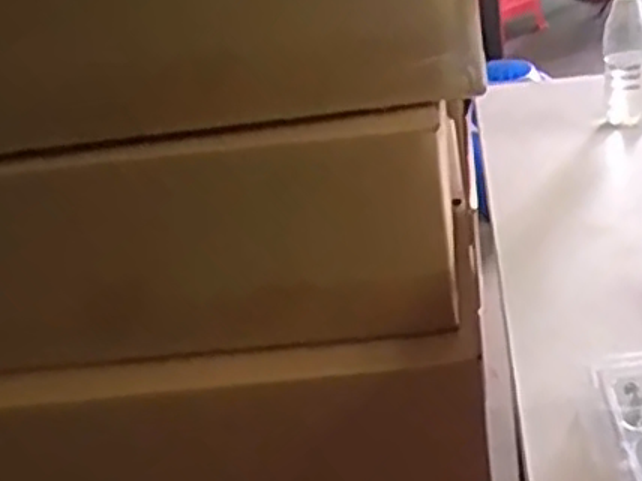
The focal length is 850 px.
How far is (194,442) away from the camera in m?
0.92

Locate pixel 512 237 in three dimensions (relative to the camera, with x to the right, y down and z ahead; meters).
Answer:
(0.168, -0.003, 0.736)

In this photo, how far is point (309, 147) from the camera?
2.354ft

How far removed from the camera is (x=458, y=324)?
77.5 centimetres

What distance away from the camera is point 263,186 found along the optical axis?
750mm

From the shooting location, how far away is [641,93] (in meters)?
0.89

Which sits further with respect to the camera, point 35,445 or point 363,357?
point 35,445

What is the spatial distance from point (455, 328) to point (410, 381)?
6.5 cm

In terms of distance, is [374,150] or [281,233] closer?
[374,150]

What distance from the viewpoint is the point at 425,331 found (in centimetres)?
79.2

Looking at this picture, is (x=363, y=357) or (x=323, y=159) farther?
(x=363, y=357)

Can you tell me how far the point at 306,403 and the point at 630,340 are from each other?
356mm

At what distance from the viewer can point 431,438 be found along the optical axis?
82.3 cm

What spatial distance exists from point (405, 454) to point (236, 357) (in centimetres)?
19.5

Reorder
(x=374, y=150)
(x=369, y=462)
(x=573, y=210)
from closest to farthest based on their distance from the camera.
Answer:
1. (x=374, y=150)
2. (x=573, y=210)
3. (x=369, y=462)

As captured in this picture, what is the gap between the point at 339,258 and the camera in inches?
31.30

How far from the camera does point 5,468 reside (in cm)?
96.2

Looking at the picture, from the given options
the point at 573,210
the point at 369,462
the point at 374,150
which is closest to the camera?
the point at 374,150

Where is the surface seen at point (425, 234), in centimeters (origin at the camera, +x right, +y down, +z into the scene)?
(9.2, -0.5, 74.3)

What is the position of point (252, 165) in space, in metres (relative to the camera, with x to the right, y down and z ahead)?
(-0.058, -0.064, 0.733)

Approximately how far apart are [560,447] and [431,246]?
10.18 inches

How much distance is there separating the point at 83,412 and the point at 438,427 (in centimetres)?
36.2

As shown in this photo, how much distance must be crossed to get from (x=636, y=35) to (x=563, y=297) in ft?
1.22
